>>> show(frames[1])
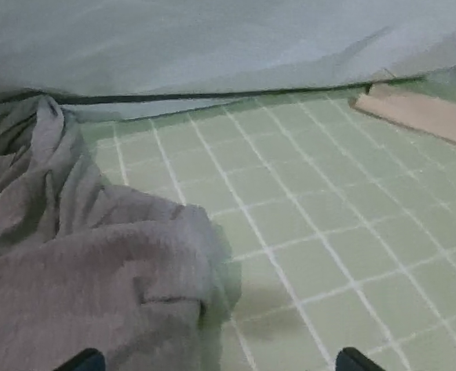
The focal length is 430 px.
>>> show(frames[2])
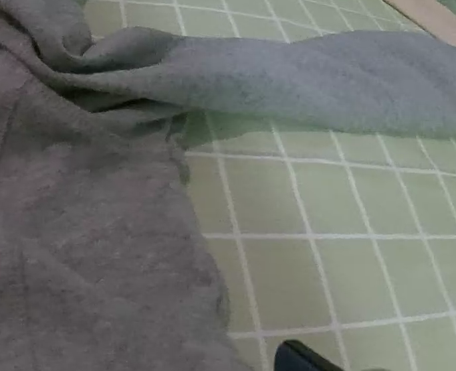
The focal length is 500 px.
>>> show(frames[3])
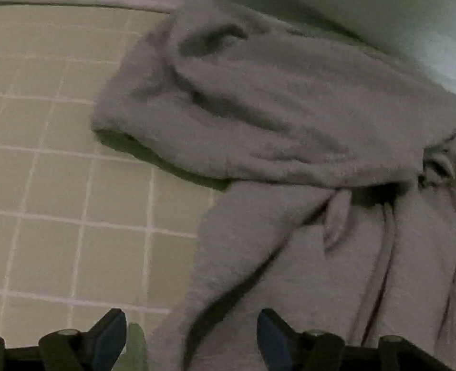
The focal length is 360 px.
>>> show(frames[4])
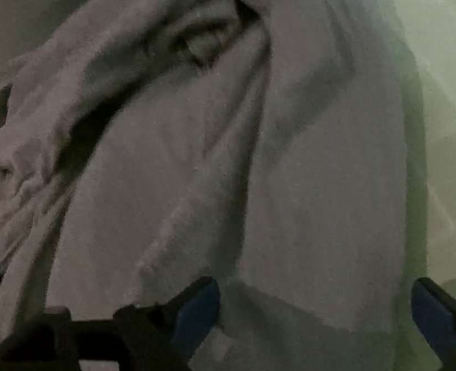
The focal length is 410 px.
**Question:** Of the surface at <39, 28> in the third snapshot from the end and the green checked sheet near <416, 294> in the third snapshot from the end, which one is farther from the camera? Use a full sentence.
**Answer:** My answer is the green checked sheet near <416, 294> in the third snapshot from the end.

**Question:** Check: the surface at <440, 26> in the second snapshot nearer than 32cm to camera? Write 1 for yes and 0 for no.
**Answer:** 0

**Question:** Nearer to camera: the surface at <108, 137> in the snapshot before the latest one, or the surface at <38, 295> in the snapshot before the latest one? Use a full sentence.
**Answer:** It looks like the surface at <38, 295> in the snapshot before the latest one is nearer.

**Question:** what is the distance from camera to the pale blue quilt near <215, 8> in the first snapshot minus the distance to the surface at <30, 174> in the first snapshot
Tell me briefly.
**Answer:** The gap is 5.4cm.

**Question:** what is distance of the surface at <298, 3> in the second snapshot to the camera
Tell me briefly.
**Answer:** Somewhere near 39.3cm.

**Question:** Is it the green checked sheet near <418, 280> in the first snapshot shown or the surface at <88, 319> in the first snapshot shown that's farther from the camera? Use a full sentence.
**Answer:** The green checked sheet near <418, 280> in the first snapshot shown is the more distant one.

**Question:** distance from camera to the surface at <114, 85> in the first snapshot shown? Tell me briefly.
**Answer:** 37.0cm from the camera.

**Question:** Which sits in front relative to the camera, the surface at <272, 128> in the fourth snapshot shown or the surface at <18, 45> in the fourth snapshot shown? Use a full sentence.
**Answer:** The surface at <272, 128> in the fourth snapshot shown is closest.

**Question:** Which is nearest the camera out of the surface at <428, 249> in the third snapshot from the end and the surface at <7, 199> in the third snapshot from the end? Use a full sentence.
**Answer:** The nearer one is the surface at <7, 199> in the third snapshot from the end.

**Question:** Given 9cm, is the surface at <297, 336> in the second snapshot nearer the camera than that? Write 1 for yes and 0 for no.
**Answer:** 0

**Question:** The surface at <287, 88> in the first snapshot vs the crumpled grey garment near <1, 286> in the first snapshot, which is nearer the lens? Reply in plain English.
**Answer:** The crumpled grey garment near <1, 286> in the first snapshot, it seems.

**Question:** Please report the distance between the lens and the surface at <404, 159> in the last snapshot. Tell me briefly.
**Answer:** I'd say 16.6cm.

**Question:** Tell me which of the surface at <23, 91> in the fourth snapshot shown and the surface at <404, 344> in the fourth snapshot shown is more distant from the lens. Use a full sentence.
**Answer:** The surface at <23, 91> in the fourth snapshot shown is further away.

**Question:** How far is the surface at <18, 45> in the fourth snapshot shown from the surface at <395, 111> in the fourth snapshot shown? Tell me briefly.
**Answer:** Around 37.4cm.

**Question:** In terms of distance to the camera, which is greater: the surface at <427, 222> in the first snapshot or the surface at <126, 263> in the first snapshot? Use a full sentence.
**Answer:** The surface at <427, 222> in the first snapshot sits farther back.

